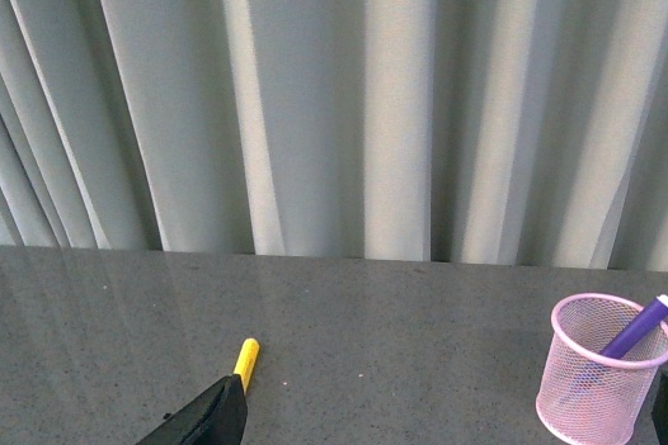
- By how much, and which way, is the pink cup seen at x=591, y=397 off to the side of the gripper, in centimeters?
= 13.8 right
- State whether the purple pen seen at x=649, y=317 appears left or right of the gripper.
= right
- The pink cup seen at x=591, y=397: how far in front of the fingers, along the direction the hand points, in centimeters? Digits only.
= 21.1
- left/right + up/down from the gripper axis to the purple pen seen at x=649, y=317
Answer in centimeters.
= 18.4 right and 14.3 down
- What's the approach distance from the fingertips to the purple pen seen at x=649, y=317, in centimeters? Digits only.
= 24.5
